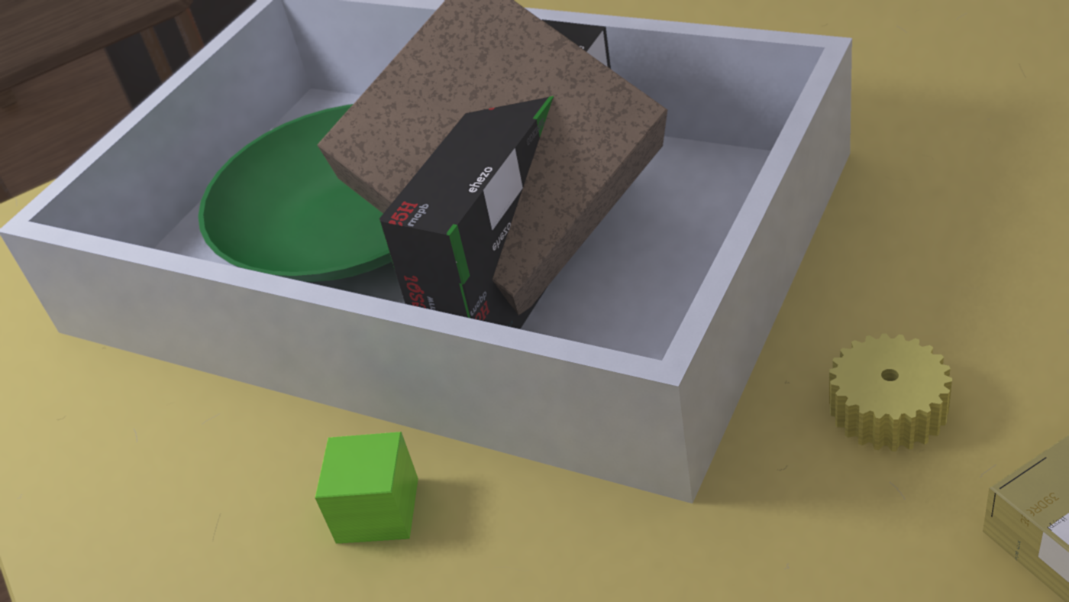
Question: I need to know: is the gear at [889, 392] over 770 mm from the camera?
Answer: no

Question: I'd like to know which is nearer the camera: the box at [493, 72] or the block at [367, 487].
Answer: block

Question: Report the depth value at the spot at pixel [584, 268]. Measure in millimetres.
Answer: 641

